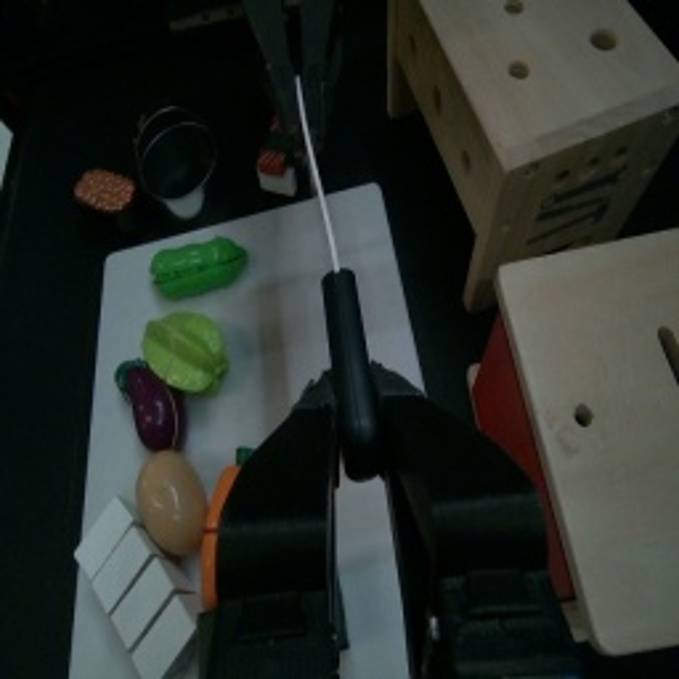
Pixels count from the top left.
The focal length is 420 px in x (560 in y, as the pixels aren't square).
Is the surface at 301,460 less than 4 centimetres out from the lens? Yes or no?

no

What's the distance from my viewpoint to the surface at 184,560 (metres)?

0.296 metres

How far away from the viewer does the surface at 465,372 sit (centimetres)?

34.0 centimetres

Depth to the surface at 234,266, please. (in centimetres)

37.5 centimetres

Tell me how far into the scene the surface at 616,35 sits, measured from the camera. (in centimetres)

27.1 centimetres

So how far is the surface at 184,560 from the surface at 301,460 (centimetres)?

25.3 centimetres

